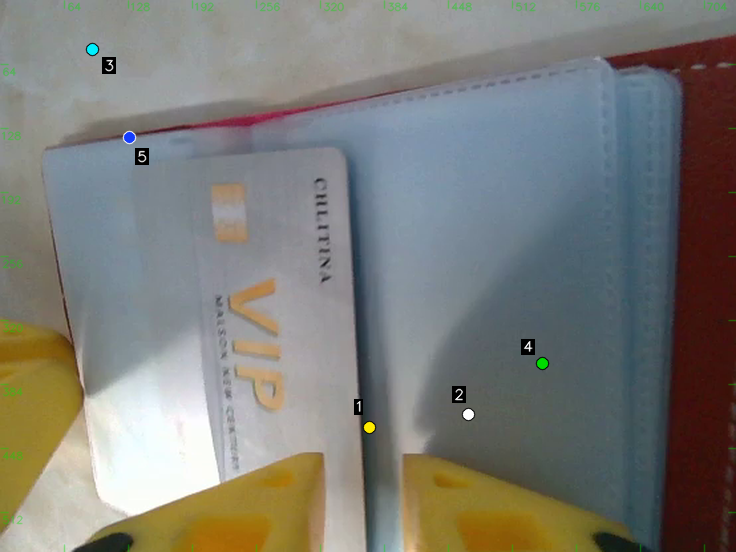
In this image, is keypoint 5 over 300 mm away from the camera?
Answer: No
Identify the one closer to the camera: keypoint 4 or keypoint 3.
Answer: keypoint 4
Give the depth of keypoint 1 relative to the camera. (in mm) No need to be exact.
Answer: 94
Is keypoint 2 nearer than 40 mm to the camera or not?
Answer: No
